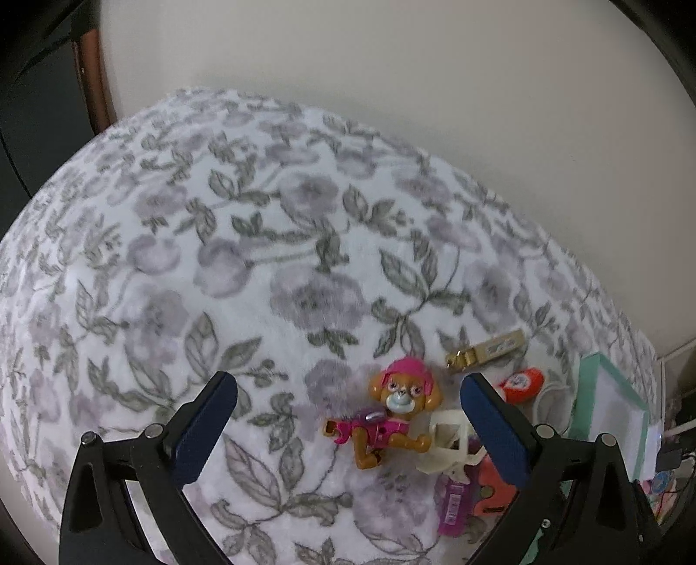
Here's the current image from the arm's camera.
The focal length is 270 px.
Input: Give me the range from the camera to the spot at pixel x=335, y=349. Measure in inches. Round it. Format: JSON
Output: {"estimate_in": 7}
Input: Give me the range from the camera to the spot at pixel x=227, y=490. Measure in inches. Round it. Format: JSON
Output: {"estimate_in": 5}
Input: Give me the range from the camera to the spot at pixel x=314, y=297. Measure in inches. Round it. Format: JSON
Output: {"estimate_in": 8}
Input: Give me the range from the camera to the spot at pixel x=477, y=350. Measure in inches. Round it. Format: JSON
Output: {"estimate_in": 7}
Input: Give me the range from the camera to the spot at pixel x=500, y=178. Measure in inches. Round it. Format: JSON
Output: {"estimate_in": 13}
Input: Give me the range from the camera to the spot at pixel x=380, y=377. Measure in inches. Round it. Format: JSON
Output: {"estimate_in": 7}
